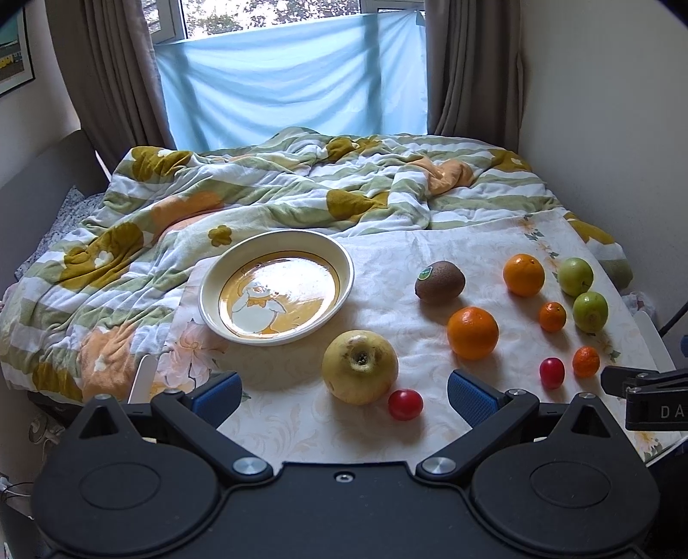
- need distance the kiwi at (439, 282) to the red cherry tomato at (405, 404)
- about 5.9 inches
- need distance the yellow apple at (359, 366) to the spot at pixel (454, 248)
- about 10.4 inches
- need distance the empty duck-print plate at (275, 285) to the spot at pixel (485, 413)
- about 13.5 inches
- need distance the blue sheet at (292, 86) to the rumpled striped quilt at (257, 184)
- about 28.2 inches
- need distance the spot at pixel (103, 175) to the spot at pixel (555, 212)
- about 71.8 inches
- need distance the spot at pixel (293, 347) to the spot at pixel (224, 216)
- about 23.7 inches
